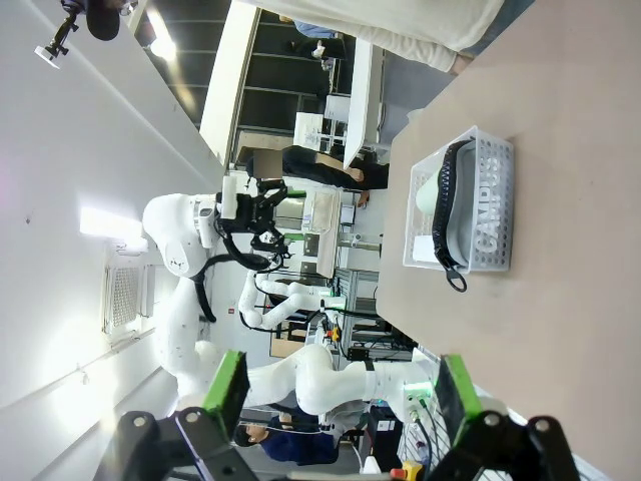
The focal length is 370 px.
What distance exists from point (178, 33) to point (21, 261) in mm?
4620

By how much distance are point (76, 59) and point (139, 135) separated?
59.38 inches

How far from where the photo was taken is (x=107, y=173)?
3.455 meters

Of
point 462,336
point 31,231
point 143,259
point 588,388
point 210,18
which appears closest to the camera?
point 588,388

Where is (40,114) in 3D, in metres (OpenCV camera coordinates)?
(-2.319, -1.159, 2.305)

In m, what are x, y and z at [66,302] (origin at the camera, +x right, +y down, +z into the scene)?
(-2.271, 0.458, 2.786)

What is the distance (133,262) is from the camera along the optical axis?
4.045 m

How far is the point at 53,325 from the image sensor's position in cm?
256.7

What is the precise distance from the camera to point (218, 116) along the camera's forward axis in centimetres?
555.4

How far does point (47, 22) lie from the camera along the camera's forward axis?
2.072 meters

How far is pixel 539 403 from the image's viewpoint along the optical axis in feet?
1.393

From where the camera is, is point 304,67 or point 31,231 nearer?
point 31,231

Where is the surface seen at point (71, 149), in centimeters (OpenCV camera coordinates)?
(-228.5, -95.8, 280.8)

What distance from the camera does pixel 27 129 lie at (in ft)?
7.129

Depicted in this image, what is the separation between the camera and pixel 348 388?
1.065 meters

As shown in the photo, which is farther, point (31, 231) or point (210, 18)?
point (210, 18)

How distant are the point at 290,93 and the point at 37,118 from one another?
4.226 meters

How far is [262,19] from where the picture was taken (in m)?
5.313

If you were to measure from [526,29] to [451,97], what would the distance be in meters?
0.424

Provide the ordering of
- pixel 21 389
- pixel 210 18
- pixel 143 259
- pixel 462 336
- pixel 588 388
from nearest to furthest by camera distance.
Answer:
pixel 588 388 < pixel 462 336 < pixel 21 389 < pixel 143 259 < pixel 210 18

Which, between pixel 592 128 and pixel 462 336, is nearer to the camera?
pixel 592 128

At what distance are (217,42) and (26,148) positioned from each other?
3.924 m

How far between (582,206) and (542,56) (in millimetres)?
235
